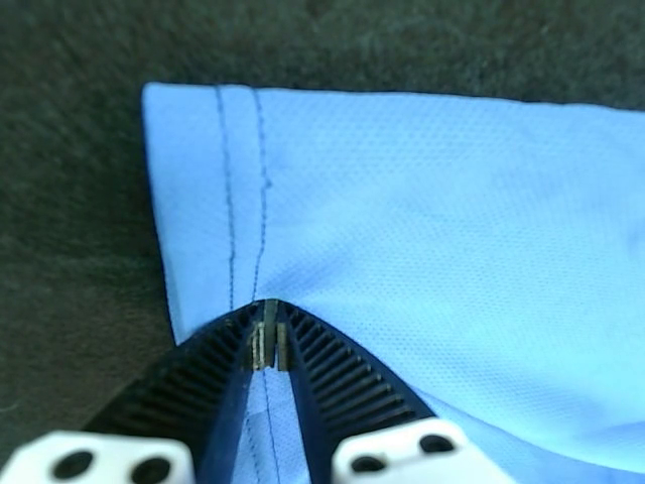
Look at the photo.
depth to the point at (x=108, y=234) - 4.7 in
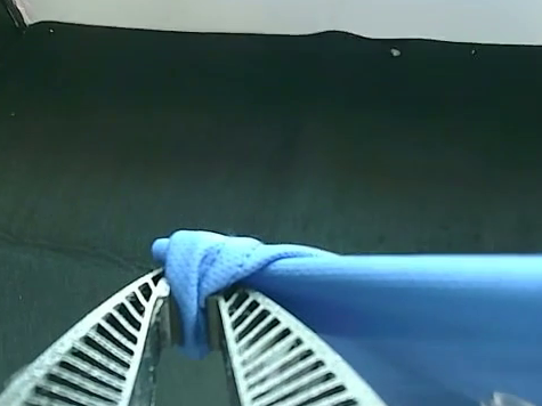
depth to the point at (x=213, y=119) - 21.1 in
